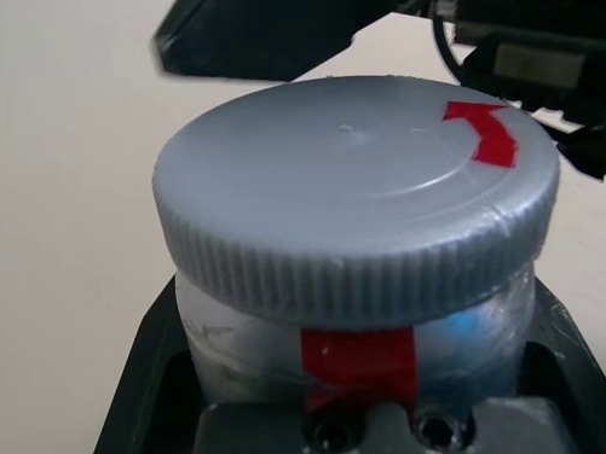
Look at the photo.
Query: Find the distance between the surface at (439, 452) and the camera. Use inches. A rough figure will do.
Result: Its depth is about 2in.
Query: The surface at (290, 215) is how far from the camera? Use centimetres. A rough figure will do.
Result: That's 6cm.
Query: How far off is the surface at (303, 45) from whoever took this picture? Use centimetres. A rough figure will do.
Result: 10cm from the camera.
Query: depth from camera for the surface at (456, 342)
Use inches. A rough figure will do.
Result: Its depth is about 3in.
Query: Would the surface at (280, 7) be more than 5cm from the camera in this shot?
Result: yes
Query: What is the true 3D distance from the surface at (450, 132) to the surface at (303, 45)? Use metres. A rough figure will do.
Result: ~0.04m
